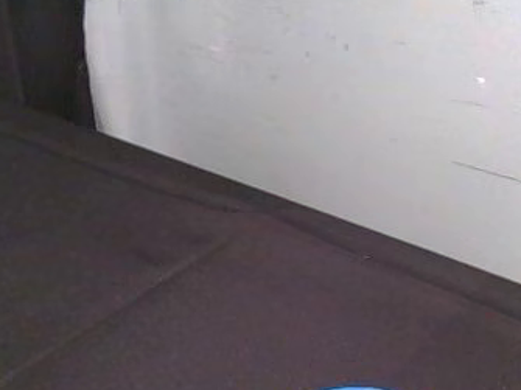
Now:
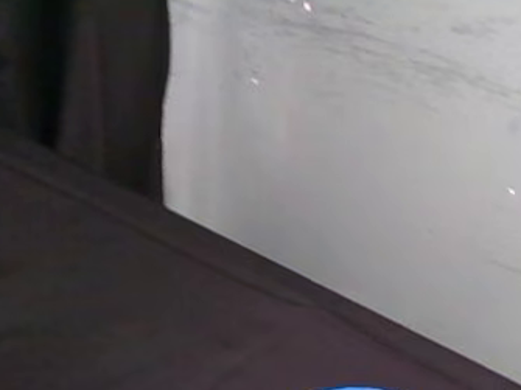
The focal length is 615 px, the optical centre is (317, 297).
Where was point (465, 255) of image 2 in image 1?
[434, 162]
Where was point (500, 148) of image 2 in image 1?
[464, 29]
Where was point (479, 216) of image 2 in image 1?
[447, 115]
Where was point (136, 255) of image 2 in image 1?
[41, 174]
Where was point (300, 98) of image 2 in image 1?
[236, 3]
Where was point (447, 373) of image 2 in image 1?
[417, 272]
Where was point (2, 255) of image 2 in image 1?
out of view
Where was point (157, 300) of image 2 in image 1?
[64, 218]
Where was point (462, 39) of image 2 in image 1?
out of view
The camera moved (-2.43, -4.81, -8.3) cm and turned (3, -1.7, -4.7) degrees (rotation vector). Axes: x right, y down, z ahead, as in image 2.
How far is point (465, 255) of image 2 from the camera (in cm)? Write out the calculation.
Match in image 1: (434, 162)
Lens distortion: small
Corrected for the turn = (434, 162) rotated by (-3, 1.7, 4.7) degrees = (461, 205)
Shift in y = 205 − 255 = -50 px
Pixels from centre = 205 − 297 = -92 px
Depth = (focal length × move down − pixels from centre × move ahead) / shift = (615 × (-4.81) − (-92) × (-8.3)) / (-50) = (-2958.15 − 763.6) / (-50) = -3721.75 / (-50) = 74.4 cm
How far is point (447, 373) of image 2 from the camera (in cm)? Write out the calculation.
Match in image 1: (417, 272)
Lens distortion: small
Corrected for the turn = (417, 272) rotated by (-3, 1.7, 4.7) degrees = (436, 313)
Shift in y = 313 − 373 = -60 px
Pixels from centre = 313 − 297 = 16 px
Depth = (focal length × move down − pixels from centre × move ahead) / shift = (615 × (-4.81) − 16 × (-8.3)) / (-60) = (-2958.15 − (-132.8)) / (-60) = -2825.35 / (-60) = 47.1 cm
